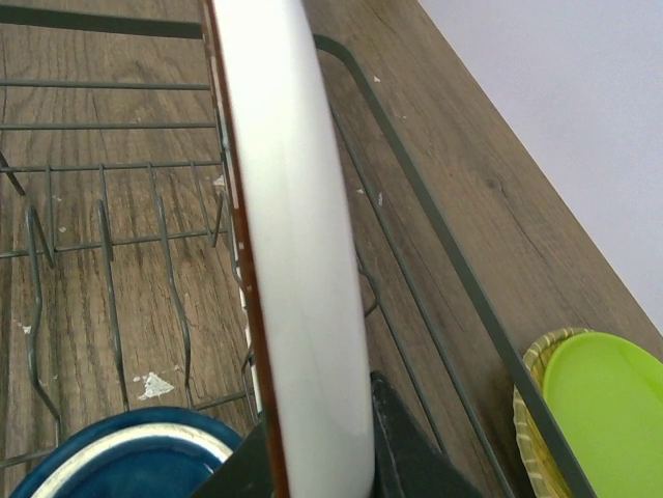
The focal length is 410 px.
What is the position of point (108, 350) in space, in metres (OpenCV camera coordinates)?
(-0.129, 0.059, 0.234)

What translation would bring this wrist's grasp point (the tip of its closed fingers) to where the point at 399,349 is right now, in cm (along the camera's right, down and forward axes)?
(4.9, 3.8, 19.6)

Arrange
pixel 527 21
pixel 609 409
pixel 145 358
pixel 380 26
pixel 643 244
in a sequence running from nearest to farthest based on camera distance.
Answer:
pixel 145 358 → pixel 609 409 → pixel 643 244 → pixel 527 21 → pixel 380 26

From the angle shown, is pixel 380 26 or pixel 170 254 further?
pixel 380 26

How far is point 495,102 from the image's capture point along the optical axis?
1.722 ft

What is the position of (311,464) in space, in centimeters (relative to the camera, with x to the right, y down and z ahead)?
(-0.2, 2.9, 5.4)

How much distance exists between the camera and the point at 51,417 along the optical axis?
209 millimetres

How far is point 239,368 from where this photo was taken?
252 millimetres

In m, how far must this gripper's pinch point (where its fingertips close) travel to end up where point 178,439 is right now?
0.06

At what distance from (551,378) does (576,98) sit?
31.4 cm

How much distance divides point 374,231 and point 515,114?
11.58 inches

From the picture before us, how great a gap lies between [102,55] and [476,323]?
397mm

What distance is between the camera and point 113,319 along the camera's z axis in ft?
0.80

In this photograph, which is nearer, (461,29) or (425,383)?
(425,383)

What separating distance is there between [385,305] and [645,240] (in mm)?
288

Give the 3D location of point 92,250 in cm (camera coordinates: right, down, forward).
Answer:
(-15.5, 0.1, 26.2)

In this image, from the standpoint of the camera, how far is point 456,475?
2.14 inches

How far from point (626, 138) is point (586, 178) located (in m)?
0.05

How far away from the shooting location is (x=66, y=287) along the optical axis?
24.5 cm

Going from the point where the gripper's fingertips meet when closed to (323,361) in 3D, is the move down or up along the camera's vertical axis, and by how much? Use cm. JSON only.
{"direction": "up", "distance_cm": 2.0}

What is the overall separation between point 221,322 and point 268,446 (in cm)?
21.5

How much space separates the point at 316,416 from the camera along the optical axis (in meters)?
0.05

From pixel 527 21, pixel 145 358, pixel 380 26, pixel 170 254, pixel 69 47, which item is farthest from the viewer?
pixel 380 26

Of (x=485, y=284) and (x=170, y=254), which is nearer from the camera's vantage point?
(x=170, y=254)

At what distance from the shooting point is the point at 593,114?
423 mm

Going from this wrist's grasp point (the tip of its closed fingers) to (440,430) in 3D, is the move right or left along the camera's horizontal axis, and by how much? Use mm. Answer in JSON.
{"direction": "right", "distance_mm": 73}

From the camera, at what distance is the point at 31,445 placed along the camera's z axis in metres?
0.20
